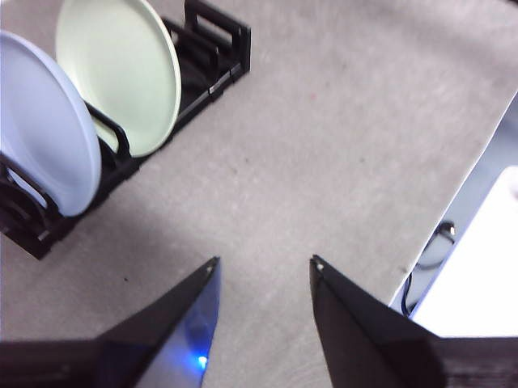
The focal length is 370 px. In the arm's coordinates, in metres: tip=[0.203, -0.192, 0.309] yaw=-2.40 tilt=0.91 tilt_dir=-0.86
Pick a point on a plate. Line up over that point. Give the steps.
Plate: pixel (116, 52)
Where the gripper would land: (253, 369)
Error right in the image ~ -0.173 m
Error up in the image ~ 0.338 m
Image right, in the arm's axes = (cos(yaw), sin(yaw)) = (cos(-2.40), sin(-2.40)) = (-0.737, -0.675)
Image up, in the arm's axes = (-sin(yaw), cos(yaw)) = (0.675, -0.737)
Move = error right * image right + error up * image up = -0.173 * (-0.737, -0.675) + 0.338 * (0.675, -0.737) = (0.356, -0.132) m
Target = tip + move = (0.203, -0.192) + (0.356, -0.132) = (0.559, -0.324) m
Distance to move = sqrt(0.356**2 + (-0.132)**2) = 0.380 m
Lined up already (within 0.02 m)? 0.380 >= 0.02, so no
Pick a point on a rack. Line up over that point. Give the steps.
Rack: pixel (22, 224)
Where the gripper would land: (253, 369)
Error right in the image ~ -0.261 m
Error up in the image ~ 0.143 m
Image right, in the arm's axes = (cos(yaw), sin(yaw)) = (cos(-2.40), sin(-2.40)) = (-0.737, -0.675)
Image up, in the arm's axes = (-sin(yaw), cos(yaw)) = (0.675, -0.737)
Move = error right * image right + error up * image up = -0.261 * (-0.737, -0.675) + 0.143 * (0.675, -0.737) = (0.289, 0.071) m
Target = tip + move = (0.203, -0.192) + (0.289, 0.071) = (0.492, -0.121) m
Distance to move = sqrt(0.289**2 + 0.071**2) = 0.298 m
Lined up already (within 0.02 m)? 0.298 >= 0.02, so no
